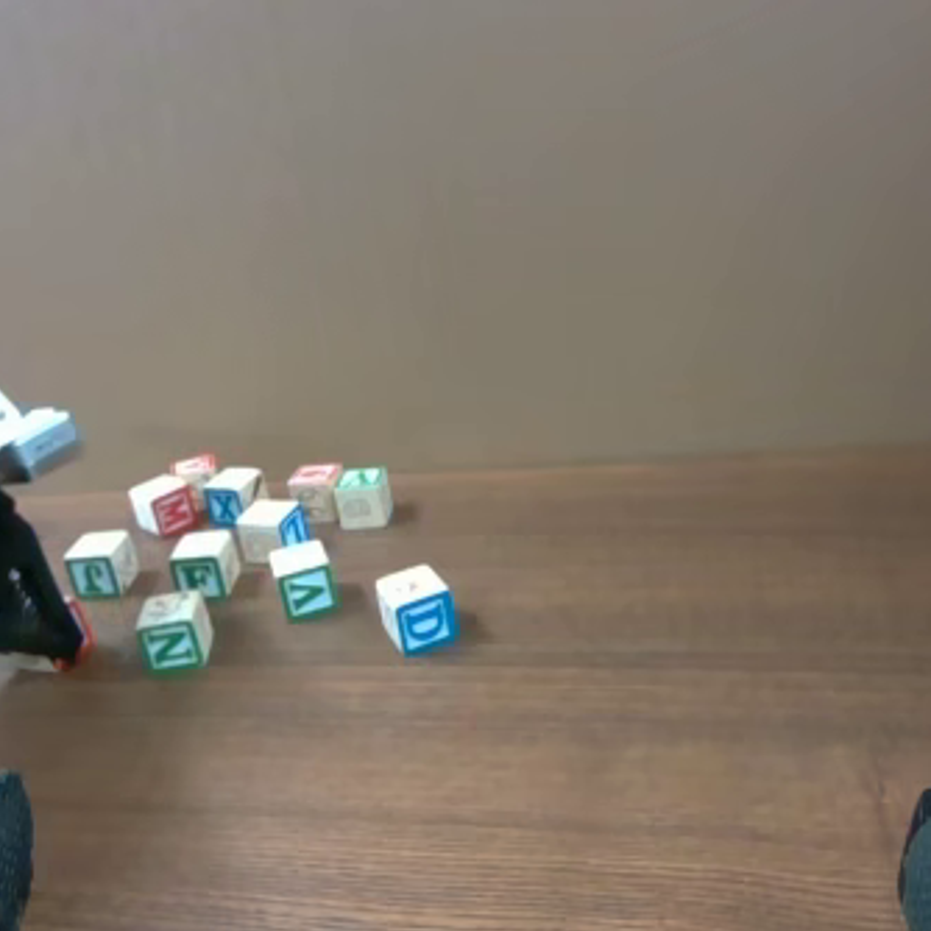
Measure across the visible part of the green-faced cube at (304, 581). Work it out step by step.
True size: about 4.2 cm
Opposite edges: (294, 544), (315, 616)
Size in the image = sqrt((315 - 294)^2 + (616 - 544)^2) = 75 px
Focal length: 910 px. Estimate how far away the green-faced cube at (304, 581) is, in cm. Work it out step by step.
Depth = focal length * true size / size in the image = 910 * 4.2 / 75 = 51.0 cm
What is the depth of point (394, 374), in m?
0.642
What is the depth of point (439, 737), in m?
0.396
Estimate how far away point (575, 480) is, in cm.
61.4
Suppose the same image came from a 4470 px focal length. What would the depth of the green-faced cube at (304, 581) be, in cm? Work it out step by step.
Depth = focal length * true size / size in the image = 4470 * 4.2 / 75 = 250.3 cm
